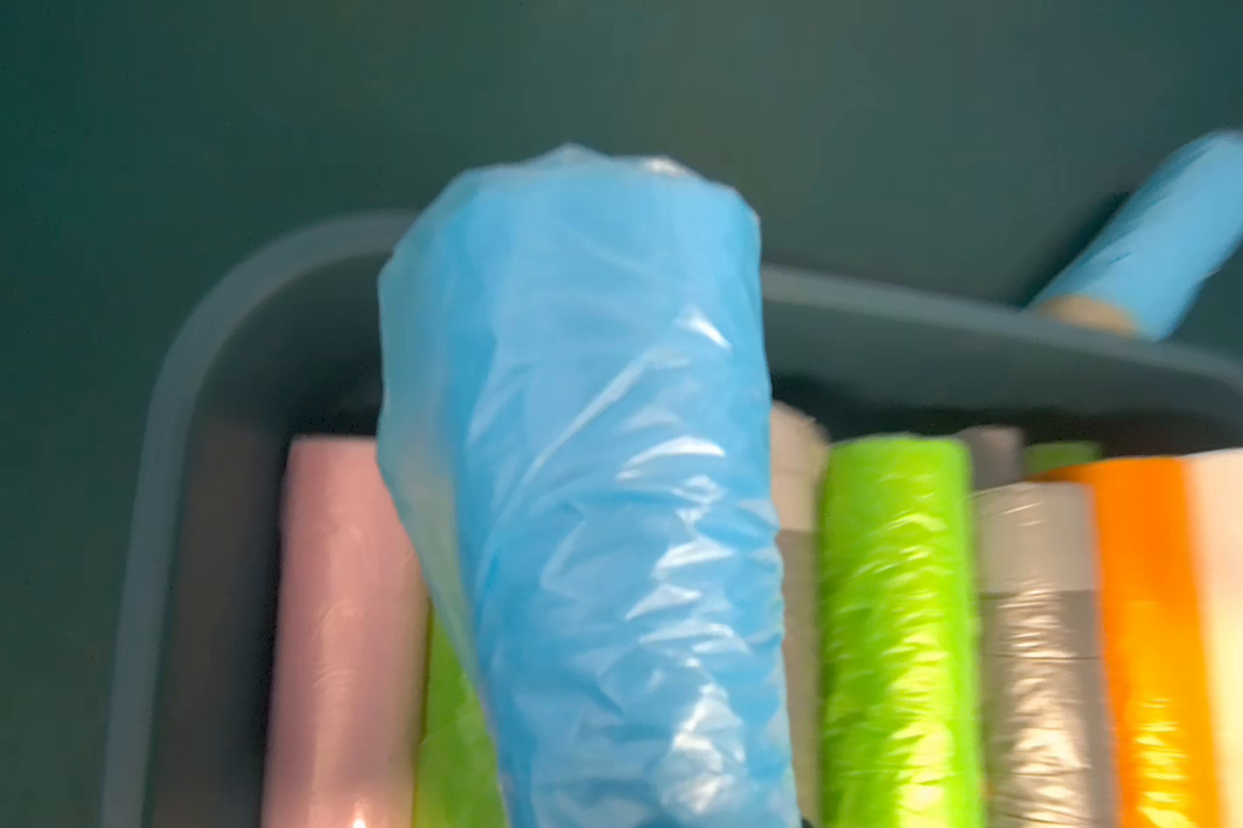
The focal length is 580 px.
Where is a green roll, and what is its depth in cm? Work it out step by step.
Location: (899, 585)
Endpoints: (823, 716), (979, 709)
Span in the image = sqrt((979 - 823)**2 + (716 - 709)**2) = 156 px
Physical span ~ 4.1 cm
Distance = focal length * physical span / span in the image = 580 * 4.1 / 156 = 15.2 cm
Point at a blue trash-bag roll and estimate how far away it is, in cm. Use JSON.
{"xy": [574, 422], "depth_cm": 6.2}
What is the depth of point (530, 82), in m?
0.217
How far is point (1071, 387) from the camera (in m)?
0.203
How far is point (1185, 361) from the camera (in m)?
0.193
